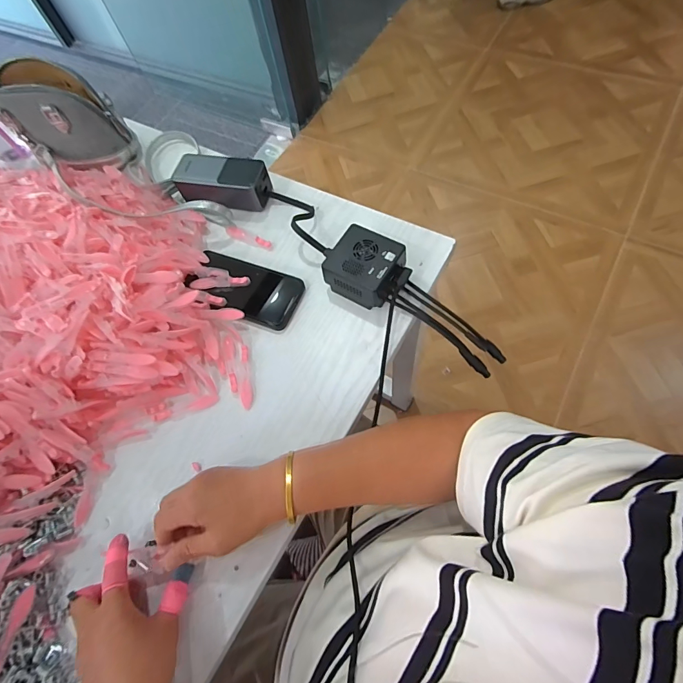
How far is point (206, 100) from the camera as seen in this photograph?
2.071 metres

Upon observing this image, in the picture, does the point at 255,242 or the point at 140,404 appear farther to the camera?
the point at 255,242

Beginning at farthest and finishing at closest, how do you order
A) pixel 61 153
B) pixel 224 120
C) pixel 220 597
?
pixel 224 120
pixel 61 153
pixel 220 597

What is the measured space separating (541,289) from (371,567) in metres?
1.184

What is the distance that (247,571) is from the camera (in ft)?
1.237

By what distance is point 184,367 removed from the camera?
455 mm

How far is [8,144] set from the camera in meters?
0.675

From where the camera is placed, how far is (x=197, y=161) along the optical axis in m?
0.554

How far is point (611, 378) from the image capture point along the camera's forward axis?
3.852 feet

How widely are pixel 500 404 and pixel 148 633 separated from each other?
1.060m

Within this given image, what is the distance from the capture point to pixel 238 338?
0.478m

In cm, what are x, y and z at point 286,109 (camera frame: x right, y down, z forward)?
(-23.4, -98.8, 166.2)

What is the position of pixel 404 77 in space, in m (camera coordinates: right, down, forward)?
(0.298, -1.248, 1.857)

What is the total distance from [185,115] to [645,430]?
2.380m

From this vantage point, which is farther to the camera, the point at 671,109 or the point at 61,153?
the point at 671,109

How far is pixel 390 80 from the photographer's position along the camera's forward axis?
6.115 feet

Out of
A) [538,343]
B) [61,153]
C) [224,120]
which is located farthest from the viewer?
[224,120]

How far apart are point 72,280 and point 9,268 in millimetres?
115

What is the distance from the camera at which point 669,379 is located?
1.157m

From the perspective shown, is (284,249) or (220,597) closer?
(220,597)

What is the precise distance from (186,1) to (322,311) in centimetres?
217.1

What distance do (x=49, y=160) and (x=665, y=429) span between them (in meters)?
1.519

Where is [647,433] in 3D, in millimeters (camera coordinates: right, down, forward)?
(837, 251, 1076)
